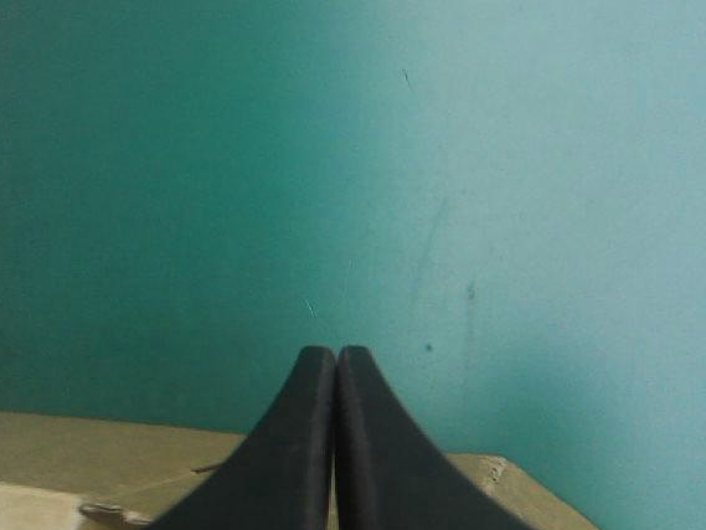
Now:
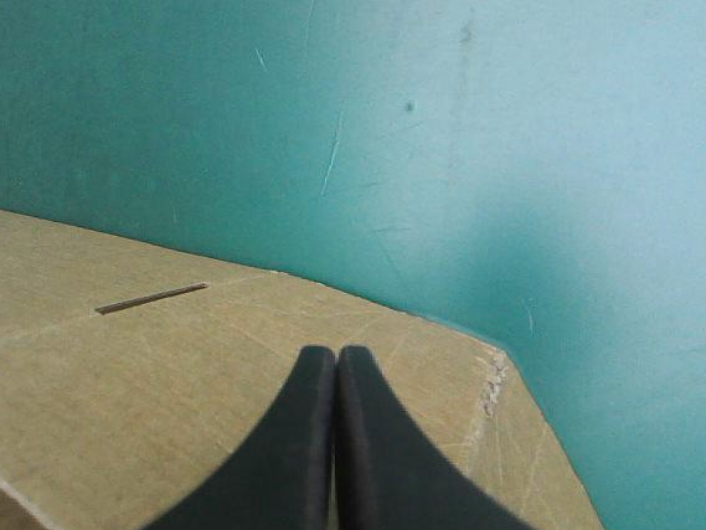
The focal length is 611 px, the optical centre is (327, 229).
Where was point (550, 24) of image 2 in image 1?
[533, 288]
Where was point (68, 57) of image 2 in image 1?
[153, 301]
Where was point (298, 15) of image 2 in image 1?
[338, 273]
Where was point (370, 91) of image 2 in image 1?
[397, 334]
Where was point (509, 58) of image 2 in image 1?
[505, 313]
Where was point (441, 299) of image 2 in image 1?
hidden
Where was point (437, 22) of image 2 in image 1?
[447, 283]
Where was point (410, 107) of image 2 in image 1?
[429, 347]
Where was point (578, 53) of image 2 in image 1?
[558, 311]
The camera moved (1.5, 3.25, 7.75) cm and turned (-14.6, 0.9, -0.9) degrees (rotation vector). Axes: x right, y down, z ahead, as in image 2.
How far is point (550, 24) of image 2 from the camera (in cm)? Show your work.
Same point in image 1: (533, 288)
Lens distortion: small
With the camera's turn undone = (533, 288) rotated by (14.6, -0.9, 0.9) degrees = (524, 135)
Parallax in y = 135 - 24 = 111 px
Pixels from centre = 135 - 229 = -94 px
Depth = (focal length · move down - pixels from centre · move ahead) / parallax = (611 · 3.25 - (-94) · 7.75) / 111 = (1985.75 - (-728.5)) / 111 = 2714.25 / 111 = 24.5 cm
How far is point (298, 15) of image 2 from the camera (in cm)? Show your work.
Same point in image 1: (338, 273)
Lens distortion: small
With the camera's turn undone = (338, 273) rotated by (14.6, -0.9, 0.9) degrees = (329, 116)
Parallax in y = 116 - 15 = 101 px
Pixels from centre = 116 - 229 = -113 px
Depth = (focal length · move down - pixels from centre · move ahead) / parallax = (611 · 3.25 - (-113) · 7.75) / 101 = (1985.75 - (-875.75)) / 101 = 2861.5 / 101 = 28.3 cm
